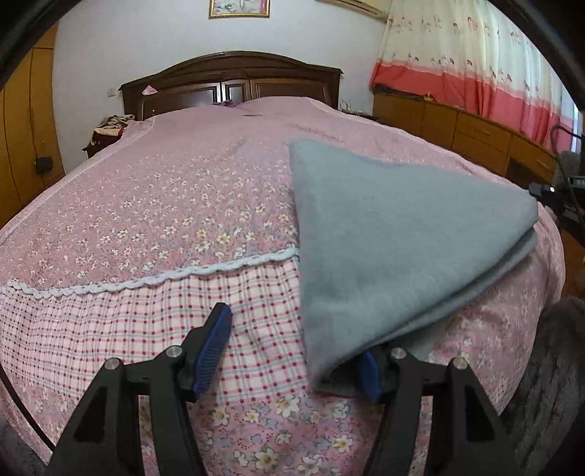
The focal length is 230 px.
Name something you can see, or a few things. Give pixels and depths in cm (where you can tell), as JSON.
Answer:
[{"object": "pink flowered bedspread", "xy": [175, 204]}, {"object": "dark wooden headboard", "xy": [230, 78], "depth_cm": 150.0}]

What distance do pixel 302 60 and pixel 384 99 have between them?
1030mm

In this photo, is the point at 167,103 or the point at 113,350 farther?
the point at 167,103

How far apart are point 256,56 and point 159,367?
2.236 metres

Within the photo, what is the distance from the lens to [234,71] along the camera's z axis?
4.830 feet

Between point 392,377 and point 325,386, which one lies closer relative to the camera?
point 392,377

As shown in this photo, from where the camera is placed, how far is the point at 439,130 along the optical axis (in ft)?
4.879

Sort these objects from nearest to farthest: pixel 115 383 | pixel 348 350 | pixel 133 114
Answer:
pixel 115 383 < pixel 348 350 < pixel 133 114

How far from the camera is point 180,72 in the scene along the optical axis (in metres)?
1.315

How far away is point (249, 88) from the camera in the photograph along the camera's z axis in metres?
1.603

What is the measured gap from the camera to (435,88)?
1.385 m

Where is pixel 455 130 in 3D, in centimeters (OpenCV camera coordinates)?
(151.9, -104.2, 133.1)

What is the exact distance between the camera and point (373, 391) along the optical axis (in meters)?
0.064

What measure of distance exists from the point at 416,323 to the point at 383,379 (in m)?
0.033

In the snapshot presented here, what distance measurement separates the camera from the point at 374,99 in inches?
82.14

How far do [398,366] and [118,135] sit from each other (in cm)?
181.5

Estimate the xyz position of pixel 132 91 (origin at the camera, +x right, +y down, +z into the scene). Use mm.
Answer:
(-1316, -1360, 1246)

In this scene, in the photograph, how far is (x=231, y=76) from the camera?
1.490 m
